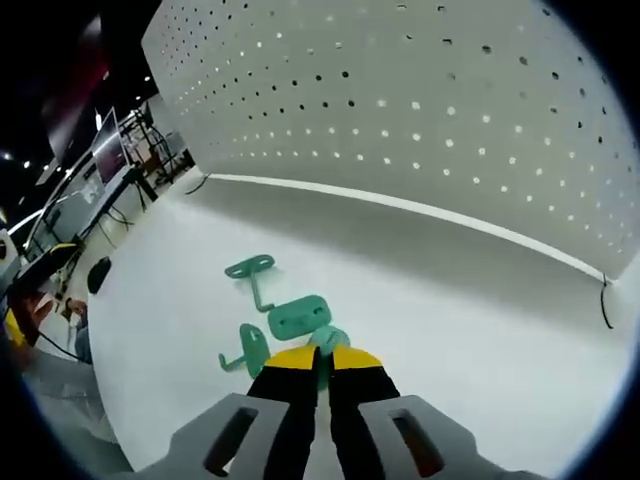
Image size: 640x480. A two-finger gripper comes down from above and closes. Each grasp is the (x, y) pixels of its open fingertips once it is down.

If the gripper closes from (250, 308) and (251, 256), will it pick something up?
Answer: Yes

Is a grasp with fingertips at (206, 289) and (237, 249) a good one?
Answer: No

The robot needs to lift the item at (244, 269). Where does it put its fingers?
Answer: [[241, 307], [266, 248]]

